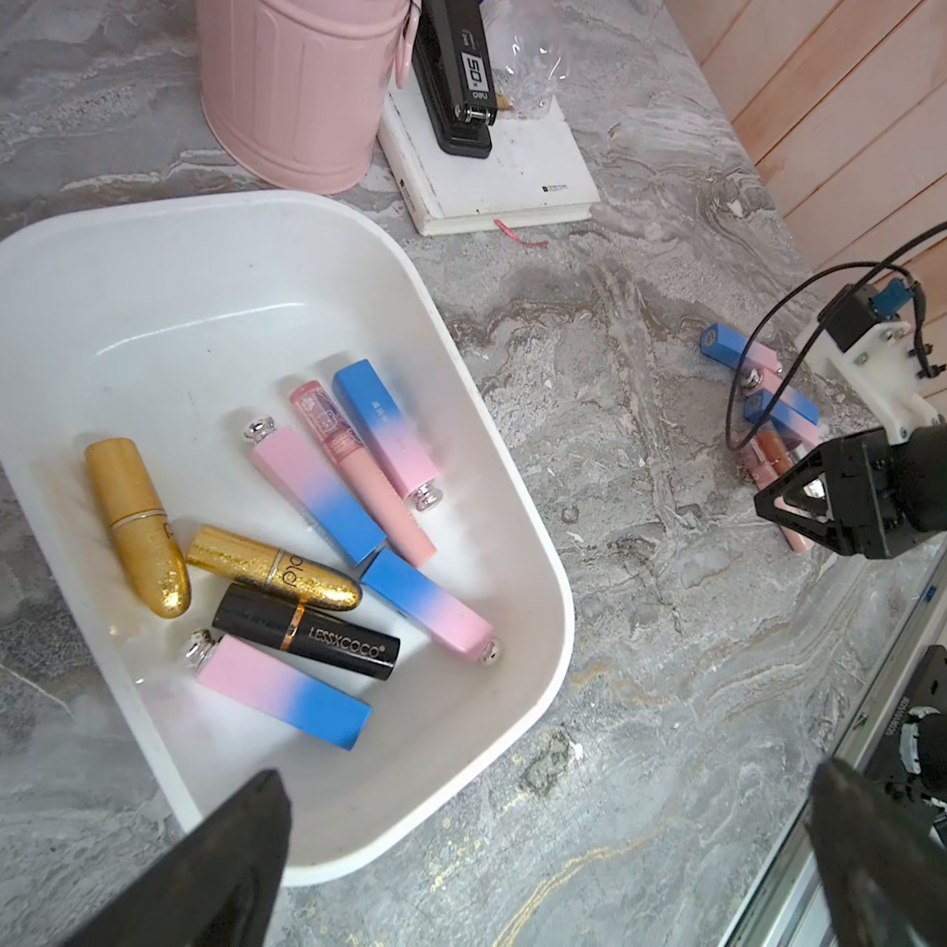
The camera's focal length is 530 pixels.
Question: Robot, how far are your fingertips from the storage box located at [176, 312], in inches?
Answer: 10.5 inches.

